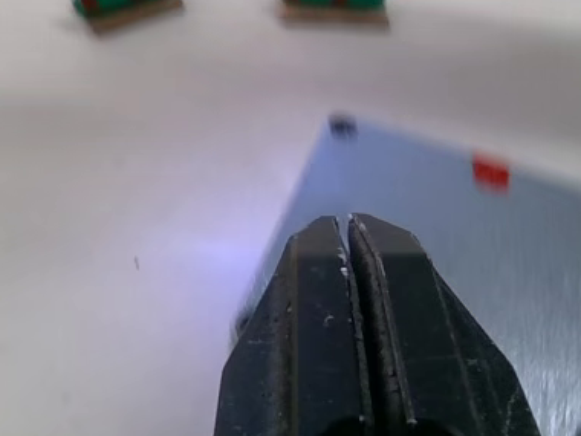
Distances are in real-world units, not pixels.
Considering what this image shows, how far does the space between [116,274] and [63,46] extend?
0.115 metres

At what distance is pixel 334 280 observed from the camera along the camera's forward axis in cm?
7.4

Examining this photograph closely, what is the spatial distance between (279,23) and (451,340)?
0.744 ft

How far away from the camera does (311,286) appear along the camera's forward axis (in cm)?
7.2

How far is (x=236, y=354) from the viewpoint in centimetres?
6.9

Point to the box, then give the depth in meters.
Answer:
(468, 265), 0.129 meters

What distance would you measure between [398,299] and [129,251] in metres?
0.137

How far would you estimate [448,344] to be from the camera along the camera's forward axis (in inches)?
2.56

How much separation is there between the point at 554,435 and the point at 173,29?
21.5 centimetres

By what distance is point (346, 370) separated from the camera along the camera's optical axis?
63mm

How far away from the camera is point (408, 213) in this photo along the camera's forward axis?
0.136 metres

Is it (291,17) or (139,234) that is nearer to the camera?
(139,234)

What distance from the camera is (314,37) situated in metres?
0.265

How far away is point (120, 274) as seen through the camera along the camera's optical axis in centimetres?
18.6

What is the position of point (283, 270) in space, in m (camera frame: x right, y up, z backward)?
(-0.001, -0.007, -0.077)

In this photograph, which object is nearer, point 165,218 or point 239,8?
point 165,218

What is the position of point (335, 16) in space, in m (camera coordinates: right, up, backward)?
(0.021, 0.094, -0.275)
